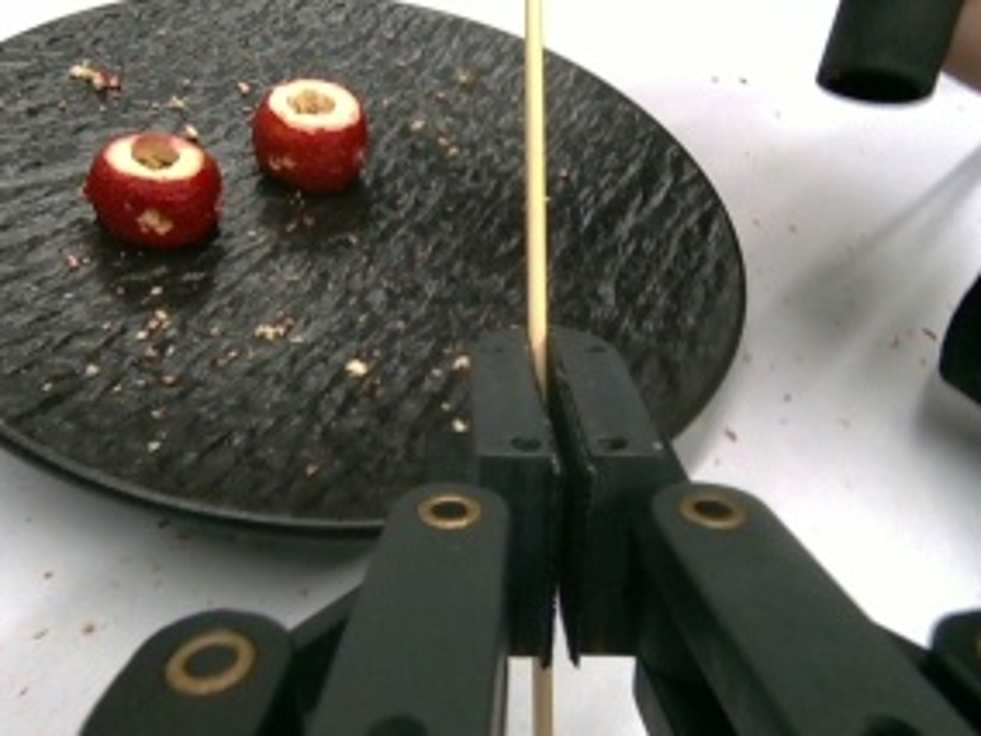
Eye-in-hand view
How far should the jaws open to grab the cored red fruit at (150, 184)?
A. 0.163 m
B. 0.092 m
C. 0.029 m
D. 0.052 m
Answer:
C.
